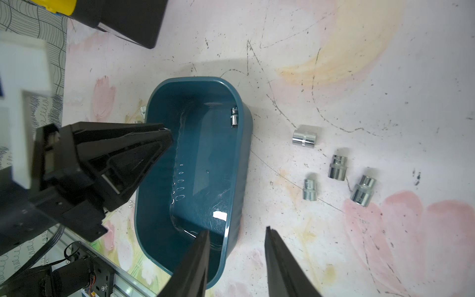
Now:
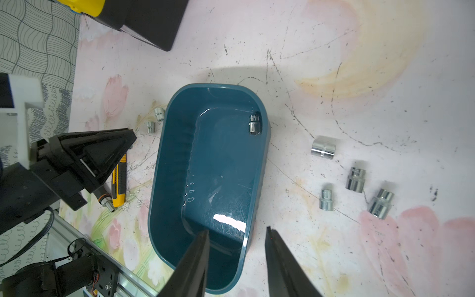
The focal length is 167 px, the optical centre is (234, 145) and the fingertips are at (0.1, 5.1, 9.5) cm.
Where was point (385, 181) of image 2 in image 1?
[367, 167]
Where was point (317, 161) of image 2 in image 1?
[299, 151]
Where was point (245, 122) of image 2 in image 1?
[227, 115]
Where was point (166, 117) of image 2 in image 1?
[147, 114]
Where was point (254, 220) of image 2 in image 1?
[240, 214]
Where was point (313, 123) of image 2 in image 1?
[294, 113]
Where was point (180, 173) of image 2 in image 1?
[166, 171]
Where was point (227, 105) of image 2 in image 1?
[210, 99]
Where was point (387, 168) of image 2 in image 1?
[369, 153]
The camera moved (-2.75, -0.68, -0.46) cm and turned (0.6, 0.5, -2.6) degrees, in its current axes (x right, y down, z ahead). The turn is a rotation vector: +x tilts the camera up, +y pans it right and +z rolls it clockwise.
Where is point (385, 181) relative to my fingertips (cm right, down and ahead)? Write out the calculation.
Same point in image 1: (367, 167)
Lens distortion: small
Corrected for the turn = (367, 167) rotated by (-0.6, -0.5, 2.6) degrees = (364, 175)
Parallax in x = 364 - 385 = -21 px
Pixels from centre = 364 - 234 = 130 px
Depth = (focal length · move right - pixels from centre · move ahead) / parallax = (167 · (-2.75) - 130 · (-0.46)) / (-21) = (-459.25 - (-59.8)) / (-21) = -399.45 / (-21) = 19.0 cm
Right of the camera ≈ 17.2 cm
Down from the camera ≈ 3.8 cm
Offset = (right, down, depth) - fingertips = (17.2, 3.8, 19.0) - (0.1, 5.1, 9.5) = (17.1, -1.3, 9.5) cm
Between the fingers? no
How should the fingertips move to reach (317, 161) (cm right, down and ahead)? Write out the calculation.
Same point in image 1: (299, 151)
Lens distortion: small
Corrected for the turn = (299, 151) rotated by (-0.6, -0.5, 2.6) degrees = (297, 156)
Parallax in x = 297 - 317 = -20 px
Pixels from centre = 297 - 234 = 63 px
Depth = (focal length · move right - pixels from centre · move ahead) / parallax = (167 · (-2.75) - 63 · (-0.46)) / (-20) = (-459.25 - (-28.98)) / (-20) = -430.27 / (-20) = 21.5 cm
Right of the camera ≈ 10.6 cm
Down from the camera ≈ 1.9 cm
Offset = (right, down, depth) - fingertips = (10.6, 1.9, 21.5) - (0.1, 5.1, 9.5) = (10.5, -3.2, 12.0) cm
Between the fingers? no
